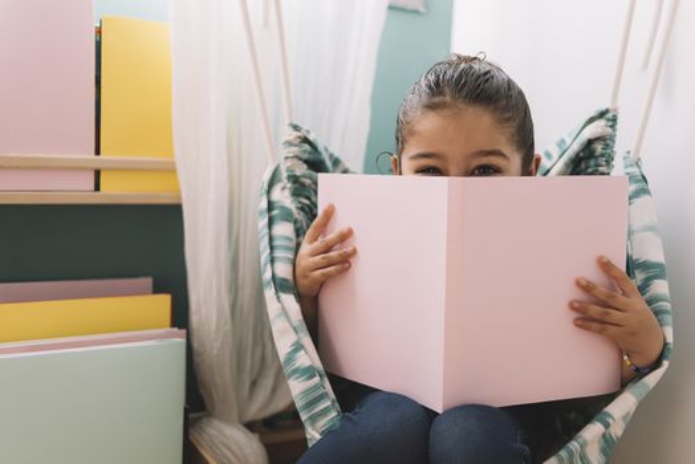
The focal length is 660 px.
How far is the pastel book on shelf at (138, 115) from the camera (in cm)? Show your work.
Edges: (139, 19), (138, 192)
Real span ≈ 23.2 cm
Apparent span = √((139 - 138)² + (192 - 19)²) = 173 px
Depth = focal length × real span / apparent span = 660 × 23.2 / 173 = 88.5 cm
